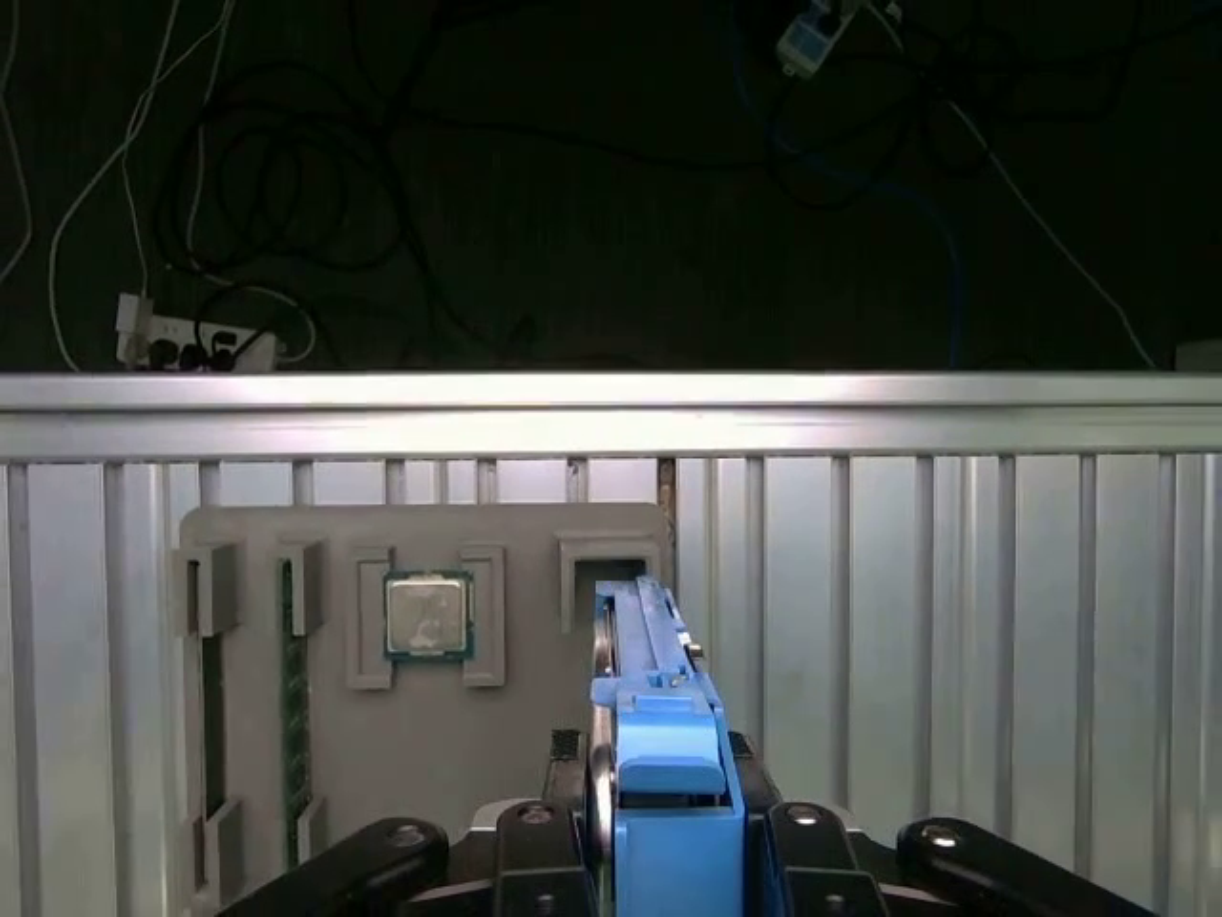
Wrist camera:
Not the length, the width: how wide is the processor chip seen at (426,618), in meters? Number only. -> 0.035
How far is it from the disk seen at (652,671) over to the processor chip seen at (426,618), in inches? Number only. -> 7.1
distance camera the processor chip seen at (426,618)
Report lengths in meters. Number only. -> 0.310
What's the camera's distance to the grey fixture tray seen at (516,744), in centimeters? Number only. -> 32.5
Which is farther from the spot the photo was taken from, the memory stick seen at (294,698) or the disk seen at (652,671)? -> memory stick
